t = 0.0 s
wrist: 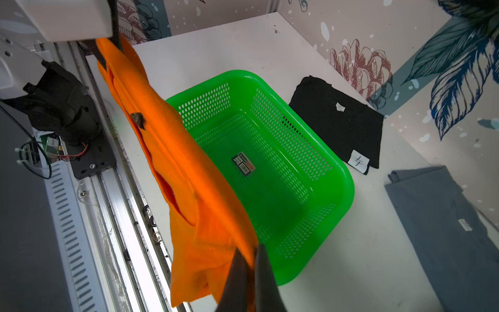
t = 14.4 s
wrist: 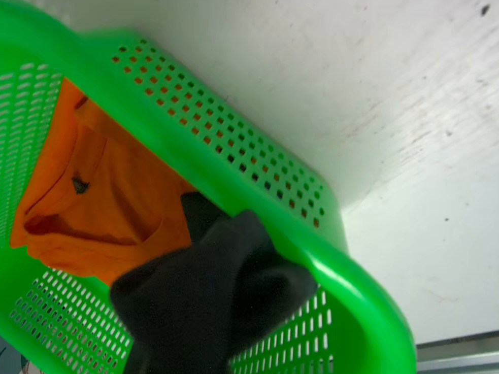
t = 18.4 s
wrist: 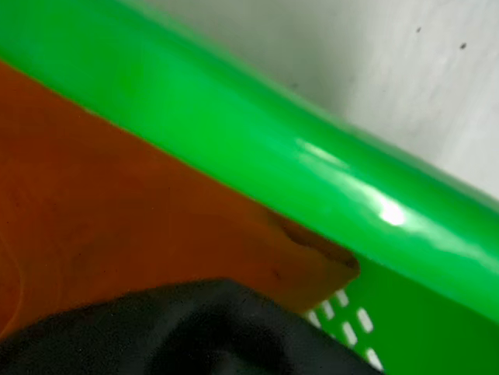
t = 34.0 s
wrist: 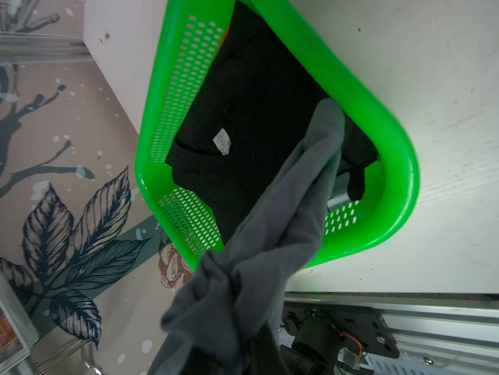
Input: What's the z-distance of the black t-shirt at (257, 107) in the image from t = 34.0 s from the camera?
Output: 25.3 cm
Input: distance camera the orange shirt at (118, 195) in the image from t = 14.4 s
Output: 26.5 cm
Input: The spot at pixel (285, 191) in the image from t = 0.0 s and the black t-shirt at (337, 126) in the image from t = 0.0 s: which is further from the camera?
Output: the black t-shirt at (337, 126) in the image from t = 0.0 s
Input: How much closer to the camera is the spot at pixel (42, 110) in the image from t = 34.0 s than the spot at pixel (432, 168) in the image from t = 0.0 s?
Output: 10.2 cm
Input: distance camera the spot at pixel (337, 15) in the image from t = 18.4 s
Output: 17.1 cm
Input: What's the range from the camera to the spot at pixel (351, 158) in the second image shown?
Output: 21.3 cm
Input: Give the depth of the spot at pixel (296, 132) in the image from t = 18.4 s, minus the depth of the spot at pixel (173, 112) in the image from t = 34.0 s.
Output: -19.2 cm
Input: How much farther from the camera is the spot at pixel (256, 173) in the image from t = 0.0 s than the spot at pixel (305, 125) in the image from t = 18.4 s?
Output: 33.1 cm
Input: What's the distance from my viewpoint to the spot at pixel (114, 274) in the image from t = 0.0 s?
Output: 29.7 cm
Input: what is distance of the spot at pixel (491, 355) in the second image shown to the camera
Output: 27.2 cm
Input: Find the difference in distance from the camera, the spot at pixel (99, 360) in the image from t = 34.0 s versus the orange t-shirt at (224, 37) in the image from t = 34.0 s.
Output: 15.2 cm
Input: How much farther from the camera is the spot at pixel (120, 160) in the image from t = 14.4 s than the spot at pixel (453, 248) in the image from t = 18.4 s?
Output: 13.8 cm
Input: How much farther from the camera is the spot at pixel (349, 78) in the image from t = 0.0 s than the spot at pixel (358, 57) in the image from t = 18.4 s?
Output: 46.5 cm
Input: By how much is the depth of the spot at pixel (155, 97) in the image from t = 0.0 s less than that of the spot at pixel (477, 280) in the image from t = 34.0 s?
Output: 12.6 cm
